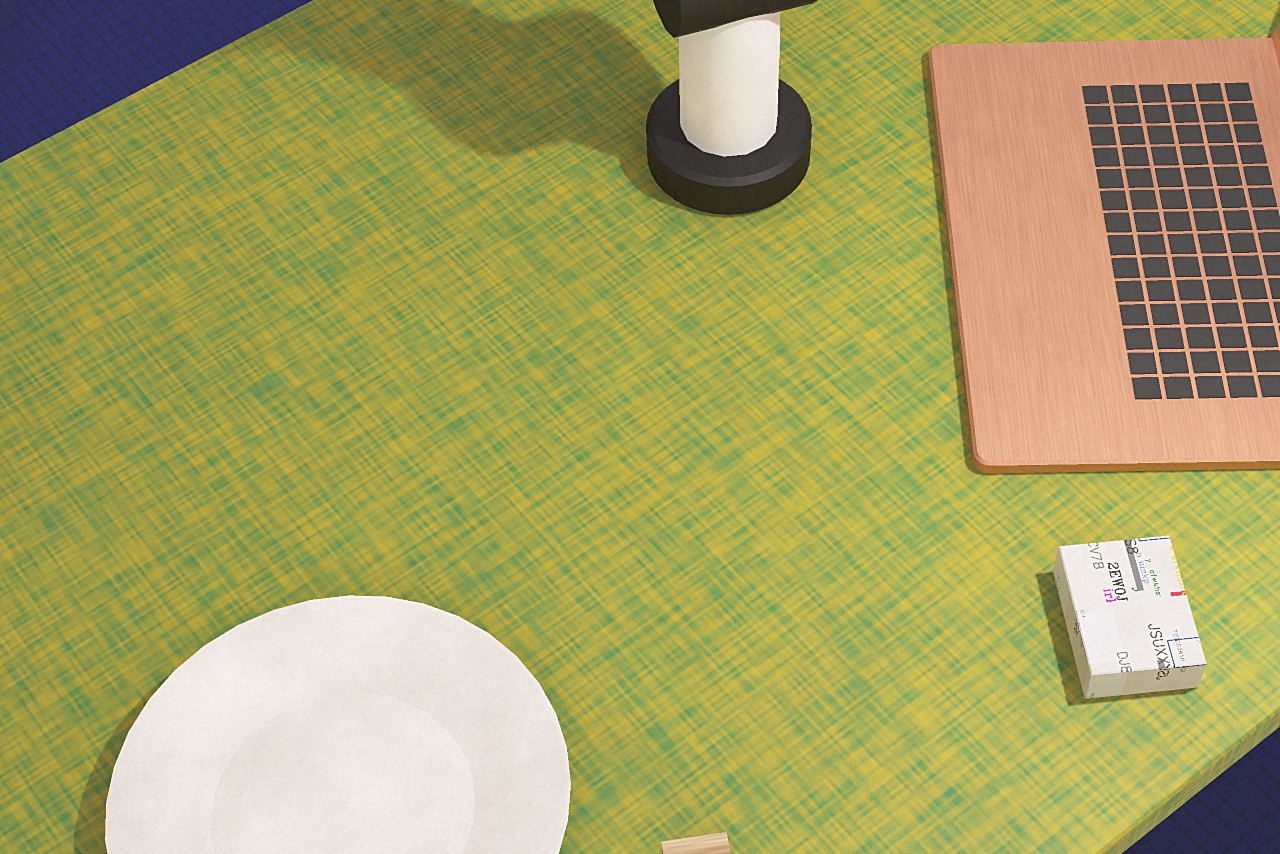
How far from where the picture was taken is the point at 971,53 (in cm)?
148.8

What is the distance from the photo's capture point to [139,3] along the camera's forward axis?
2742 mm

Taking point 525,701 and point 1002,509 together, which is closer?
point 525,701

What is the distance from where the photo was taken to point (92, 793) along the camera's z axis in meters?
1.187

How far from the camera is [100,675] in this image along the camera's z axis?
48.45 inches

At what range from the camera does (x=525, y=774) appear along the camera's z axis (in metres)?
1.171

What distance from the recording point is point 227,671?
121.2cm

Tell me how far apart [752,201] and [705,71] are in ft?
0.329

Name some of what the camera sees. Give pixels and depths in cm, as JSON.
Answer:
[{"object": "box", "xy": [1128, 617], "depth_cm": 120.3}]

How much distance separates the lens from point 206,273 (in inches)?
55.34

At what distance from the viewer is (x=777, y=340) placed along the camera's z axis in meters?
1.360

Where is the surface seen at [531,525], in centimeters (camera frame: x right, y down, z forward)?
(-6.4, 5.8, 128.3)

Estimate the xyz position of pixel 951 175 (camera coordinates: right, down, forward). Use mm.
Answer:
(203, -164, 1422)

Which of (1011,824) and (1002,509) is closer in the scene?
(1011,824)

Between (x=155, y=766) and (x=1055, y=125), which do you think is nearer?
(x=155, y=766)

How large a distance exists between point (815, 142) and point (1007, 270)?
170 mm

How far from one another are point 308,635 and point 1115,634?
0.447 metres

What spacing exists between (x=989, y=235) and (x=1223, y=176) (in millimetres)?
162
